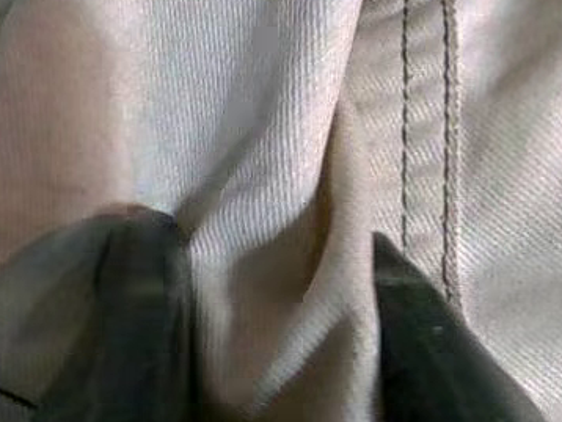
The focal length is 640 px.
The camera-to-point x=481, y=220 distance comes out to 4 inches.
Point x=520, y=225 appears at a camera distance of 4 inches.
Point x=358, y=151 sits 4 inches from the camera.
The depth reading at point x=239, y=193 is 4 inches.
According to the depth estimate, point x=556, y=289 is 4 inches from the camera.
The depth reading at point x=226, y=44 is 4 inches.
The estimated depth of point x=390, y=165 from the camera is 4 inches.
